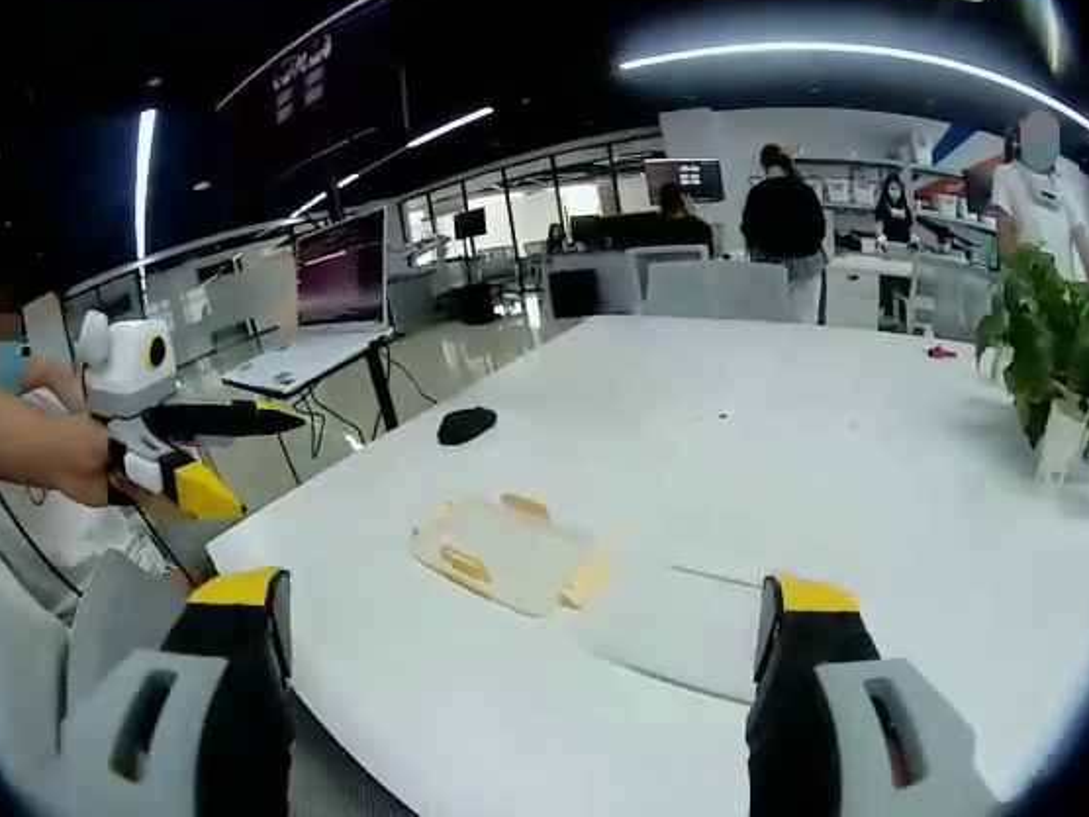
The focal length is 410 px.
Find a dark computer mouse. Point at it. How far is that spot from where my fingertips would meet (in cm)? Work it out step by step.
Where the fingertips would meet: pixel (552, 546), depth ≈ 12.8 cm
Dark computer mouse: pixel (461, 426), depth ≈ 63.0 cm
Forward = object depth − fingertip depth = 63.0 − 12.8 = 50.2 cm
Right of the fingertips ≈ -9.9 cm
Down from the fingertips ≈ 1.9 cm
Distance = √(forward² + right² + down²) = √(50.2² + (-9.9)² + 1.9²) = 51.2 cm
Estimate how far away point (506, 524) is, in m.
0.423
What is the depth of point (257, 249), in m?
4.448
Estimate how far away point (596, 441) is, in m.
0.562
